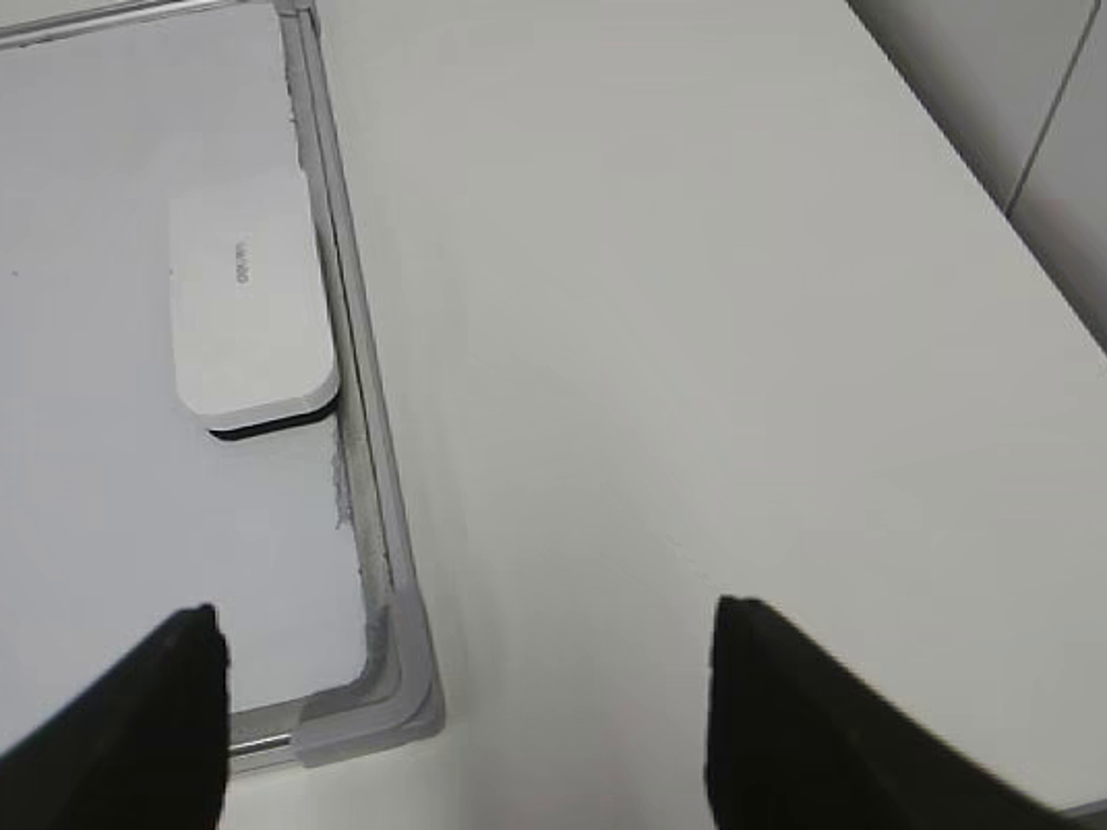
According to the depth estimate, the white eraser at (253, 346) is 0.381 m from the camera.
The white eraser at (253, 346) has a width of 0.059 m.
